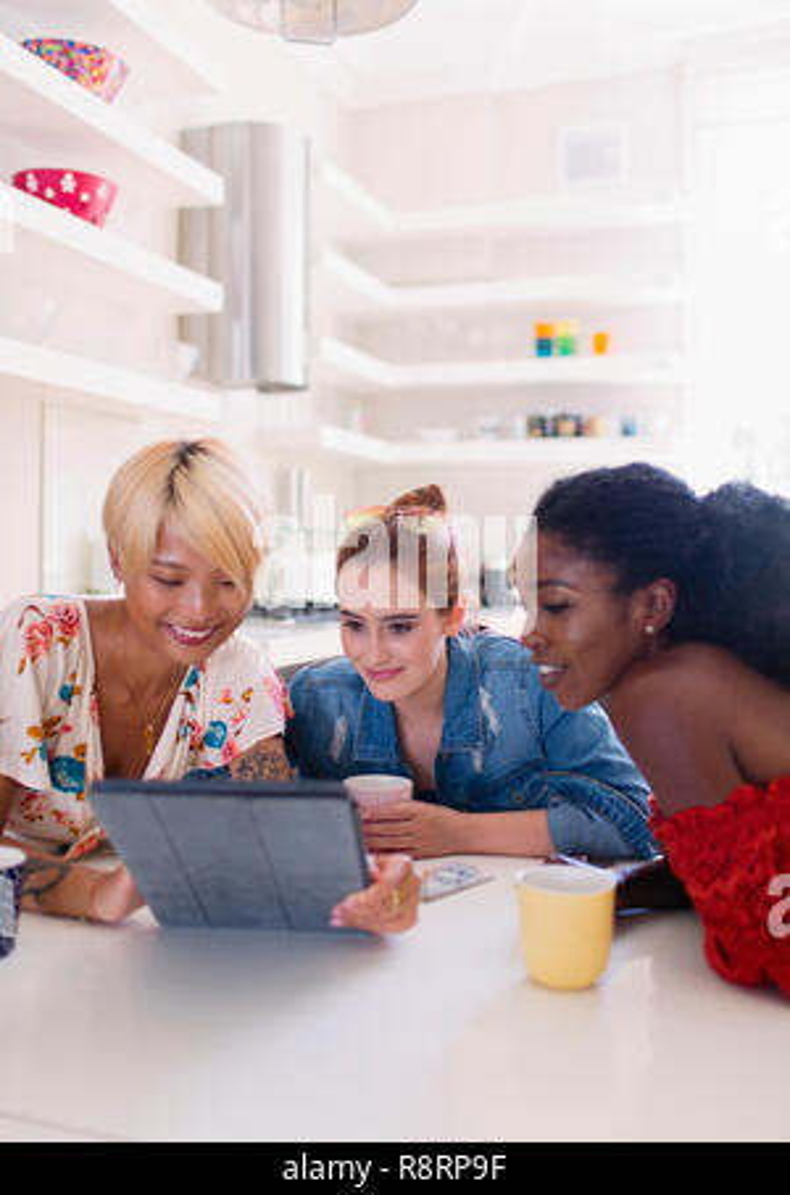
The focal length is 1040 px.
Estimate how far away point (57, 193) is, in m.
2.123
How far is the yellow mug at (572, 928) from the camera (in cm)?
80.5
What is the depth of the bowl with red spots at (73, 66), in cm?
212.3
